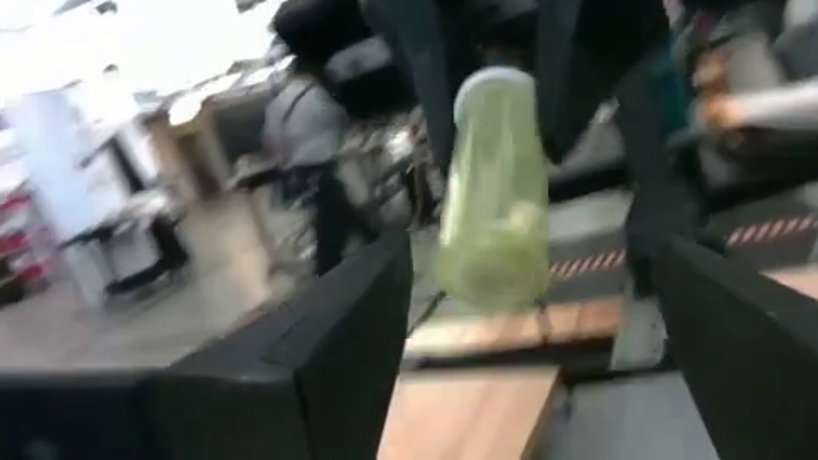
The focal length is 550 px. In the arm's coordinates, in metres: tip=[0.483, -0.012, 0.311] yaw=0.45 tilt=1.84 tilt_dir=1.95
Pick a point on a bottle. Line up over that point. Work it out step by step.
Bottle: pixel (498, 208)
Where the gripper would land: (535, 256)
Error right in the picture ≈ -0.005 m
Error up in the picture ≈ 0.007 m
Picture right, in the arm's axes = (cos(yaw), sin(yaw)) = (cos(0.45), sin(0.45)) = (0.900, 0.435)
Picture up, in the arm's axes = (-sin(yaw), cos(yaw)) = (-0.435, 0.900)
Move = error right * picture right + error up * picture up = -0.005 * (0.900, 0.435) + 0.007 * (-0.435, 0.900) = (-0.008, 0.004) m
Target = tip + move = (0.483, -0.012) + (-0.008, 0.004) = (0.475, -0.008) m
Length of the move = sqrt((-0.008)^2 + 0.004^2) = 0.009 m
Lined up before the move (within 0.02 m)? 0.009 < 0.02, so yes
